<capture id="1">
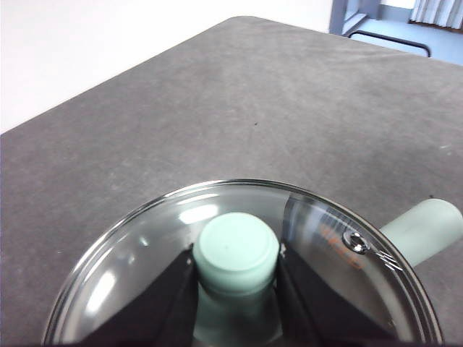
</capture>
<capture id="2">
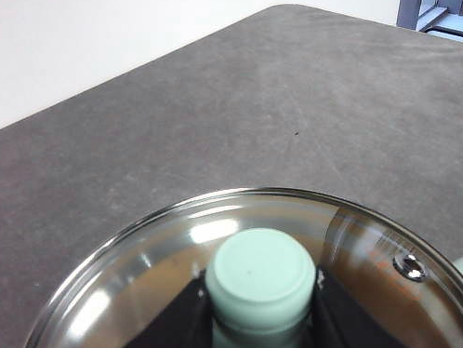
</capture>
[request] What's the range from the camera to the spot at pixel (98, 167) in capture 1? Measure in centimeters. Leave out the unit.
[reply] 42.7
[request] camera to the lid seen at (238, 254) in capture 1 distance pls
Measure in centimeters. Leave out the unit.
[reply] 10.2
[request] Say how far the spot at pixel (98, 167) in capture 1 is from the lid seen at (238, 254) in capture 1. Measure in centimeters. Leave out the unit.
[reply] 37.4
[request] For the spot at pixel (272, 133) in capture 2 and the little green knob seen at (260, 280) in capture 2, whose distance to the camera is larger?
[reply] spot at pixel (272, 133) in capture 2
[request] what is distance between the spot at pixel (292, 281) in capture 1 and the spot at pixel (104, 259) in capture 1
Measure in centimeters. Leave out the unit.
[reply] 10.5
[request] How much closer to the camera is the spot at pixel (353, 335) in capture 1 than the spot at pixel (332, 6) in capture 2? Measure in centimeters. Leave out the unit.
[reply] 93.8
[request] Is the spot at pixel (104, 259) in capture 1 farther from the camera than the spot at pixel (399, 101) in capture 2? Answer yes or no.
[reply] no
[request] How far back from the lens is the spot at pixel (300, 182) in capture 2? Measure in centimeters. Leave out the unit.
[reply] 42.8
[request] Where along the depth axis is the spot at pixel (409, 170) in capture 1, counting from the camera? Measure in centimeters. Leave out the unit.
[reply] 41.9
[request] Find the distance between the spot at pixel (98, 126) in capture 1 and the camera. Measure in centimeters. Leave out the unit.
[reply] 49.2
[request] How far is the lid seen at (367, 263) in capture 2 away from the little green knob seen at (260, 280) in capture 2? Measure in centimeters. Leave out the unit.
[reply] 8.6
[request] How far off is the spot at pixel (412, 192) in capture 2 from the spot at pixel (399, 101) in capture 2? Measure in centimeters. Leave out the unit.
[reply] 17.9
